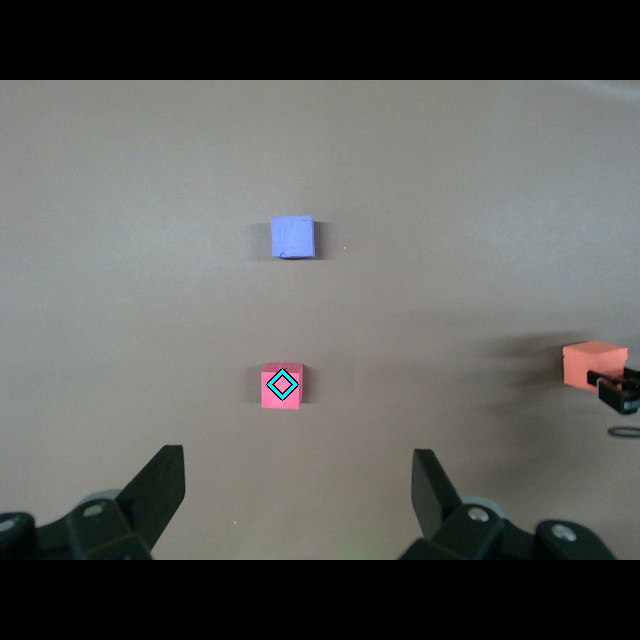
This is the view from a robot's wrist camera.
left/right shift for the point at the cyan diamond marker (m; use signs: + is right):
-0.054
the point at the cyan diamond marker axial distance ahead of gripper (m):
0.440
